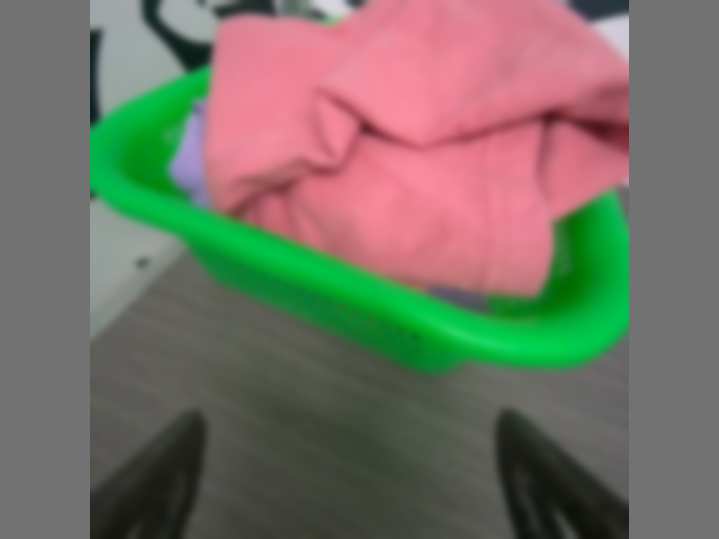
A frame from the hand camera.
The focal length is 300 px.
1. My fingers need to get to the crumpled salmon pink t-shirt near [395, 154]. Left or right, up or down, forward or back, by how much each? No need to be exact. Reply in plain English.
Relative to the gripper's fingertips, the crumpled salmon pink t-shirt near [395, 154] is positioned 3 cm right, 7 cm up and 9 cm forward.
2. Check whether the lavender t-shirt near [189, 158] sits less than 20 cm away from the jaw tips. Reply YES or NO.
YES.
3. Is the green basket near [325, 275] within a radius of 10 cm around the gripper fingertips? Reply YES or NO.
YES.
